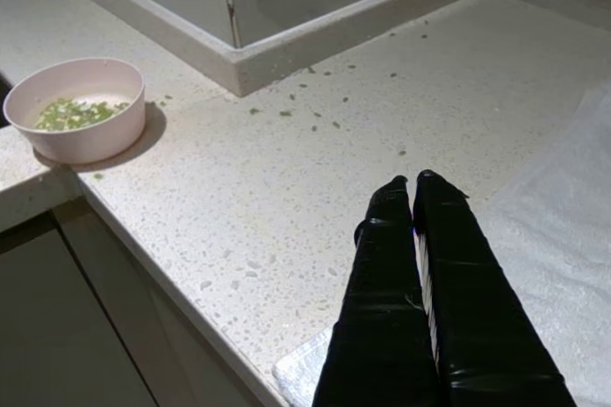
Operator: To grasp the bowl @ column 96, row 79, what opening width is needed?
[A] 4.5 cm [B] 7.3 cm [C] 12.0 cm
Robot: [C] 12.0 cm
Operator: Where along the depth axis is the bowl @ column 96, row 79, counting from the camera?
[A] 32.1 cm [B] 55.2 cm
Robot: [B] 55.2 cm
